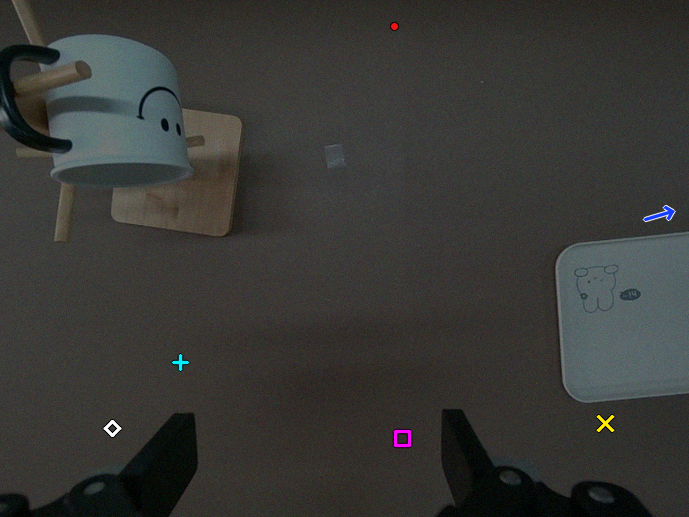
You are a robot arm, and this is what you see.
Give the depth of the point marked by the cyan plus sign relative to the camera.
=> 572 mm
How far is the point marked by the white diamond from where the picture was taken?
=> 578 mm
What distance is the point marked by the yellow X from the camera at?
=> 570 mm
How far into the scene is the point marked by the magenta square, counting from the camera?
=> 574 mm
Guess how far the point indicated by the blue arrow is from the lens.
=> 551 mm
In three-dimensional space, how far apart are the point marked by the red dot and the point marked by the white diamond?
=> 667 mm
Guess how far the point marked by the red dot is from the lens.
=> 541 mm
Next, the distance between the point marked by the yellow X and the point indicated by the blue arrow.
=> 301 mm
